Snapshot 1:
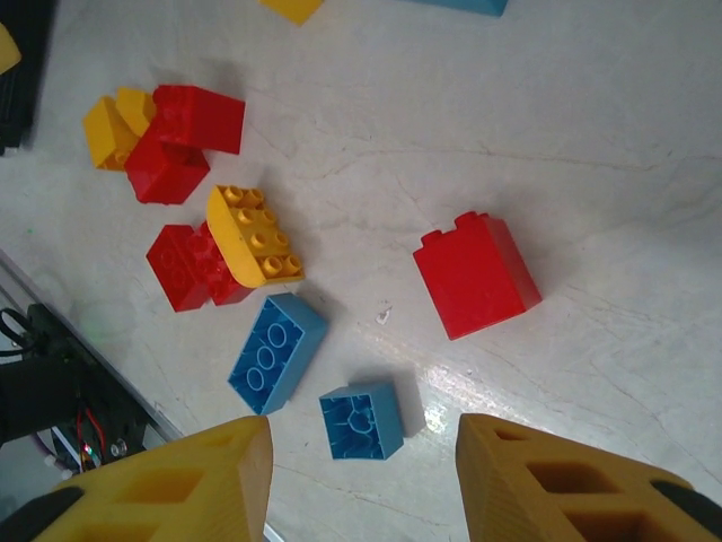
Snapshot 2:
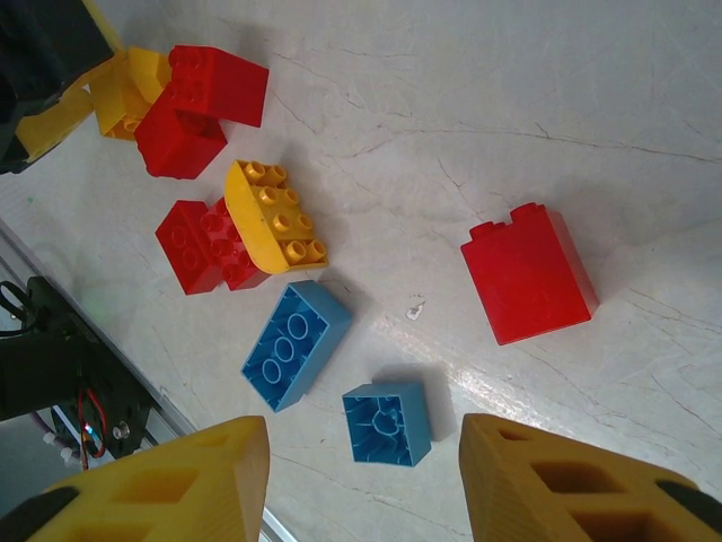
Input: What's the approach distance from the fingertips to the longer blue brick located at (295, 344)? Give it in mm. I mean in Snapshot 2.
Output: 116mm
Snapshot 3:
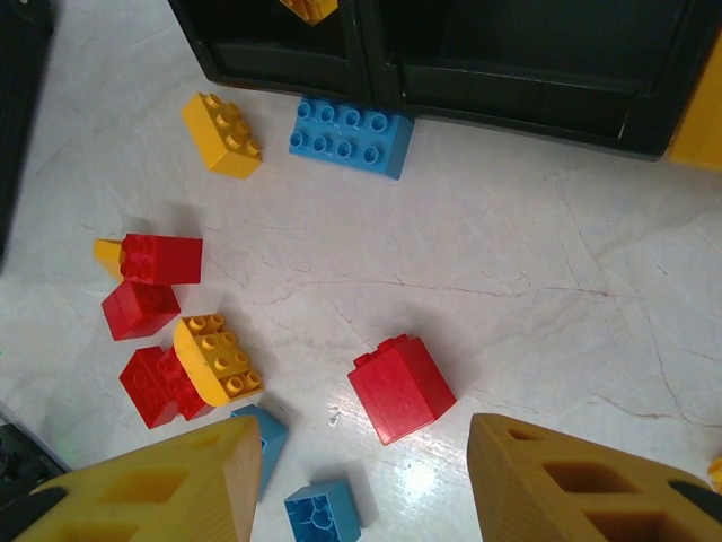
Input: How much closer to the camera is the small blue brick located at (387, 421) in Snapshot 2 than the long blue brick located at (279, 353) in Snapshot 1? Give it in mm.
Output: 33mm
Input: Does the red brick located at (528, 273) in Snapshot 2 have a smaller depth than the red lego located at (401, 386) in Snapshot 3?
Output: yep
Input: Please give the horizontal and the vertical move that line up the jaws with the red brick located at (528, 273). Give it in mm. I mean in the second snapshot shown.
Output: right by 56mm, then up by 7mm
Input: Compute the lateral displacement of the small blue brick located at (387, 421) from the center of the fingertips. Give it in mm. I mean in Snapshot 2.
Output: right by 13mm
